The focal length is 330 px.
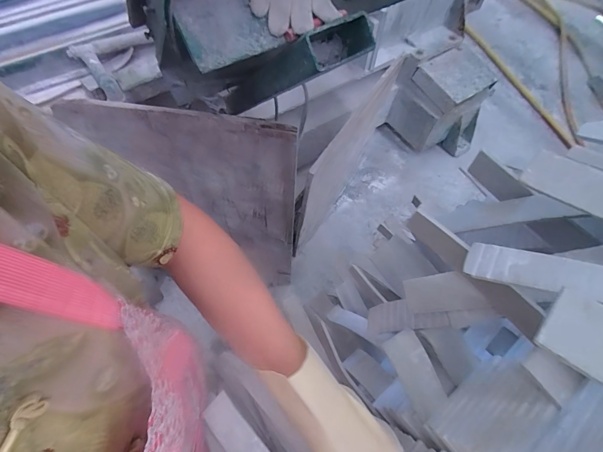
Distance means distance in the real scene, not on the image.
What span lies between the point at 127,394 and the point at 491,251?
0.865ft

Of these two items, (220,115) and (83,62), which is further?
(83,62)

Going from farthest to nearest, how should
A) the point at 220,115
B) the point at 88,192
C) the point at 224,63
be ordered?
1. the point at 220,115
2. the point at 224,63
3. the point at 88,192

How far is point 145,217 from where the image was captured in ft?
0.811

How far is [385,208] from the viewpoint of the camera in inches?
58.32

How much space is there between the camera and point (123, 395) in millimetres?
185

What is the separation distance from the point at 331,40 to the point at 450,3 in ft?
4.165

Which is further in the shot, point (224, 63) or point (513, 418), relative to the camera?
point (224, 63)

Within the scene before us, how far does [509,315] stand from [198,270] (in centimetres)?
27.1

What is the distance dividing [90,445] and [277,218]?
2.432 ft

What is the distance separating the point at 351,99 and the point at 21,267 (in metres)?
1.372

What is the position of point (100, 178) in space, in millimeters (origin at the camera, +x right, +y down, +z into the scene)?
(-132, -31, 215)

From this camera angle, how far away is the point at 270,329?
27.4 cm

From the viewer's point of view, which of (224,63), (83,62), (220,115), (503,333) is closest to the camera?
(503,333)

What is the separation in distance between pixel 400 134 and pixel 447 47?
40.5cm

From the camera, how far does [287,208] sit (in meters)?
0.853

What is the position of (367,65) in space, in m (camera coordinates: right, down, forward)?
(0.244, -0.597, 1.218)

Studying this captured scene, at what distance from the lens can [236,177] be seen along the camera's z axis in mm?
786

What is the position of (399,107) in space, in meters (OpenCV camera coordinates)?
(0.458, -0.554, 1.524)

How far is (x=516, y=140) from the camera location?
1872 mm

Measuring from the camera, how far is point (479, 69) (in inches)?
54.60

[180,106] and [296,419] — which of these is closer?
[296,419]

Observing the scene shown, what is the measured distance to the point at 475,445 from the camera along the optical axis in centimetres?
24.8
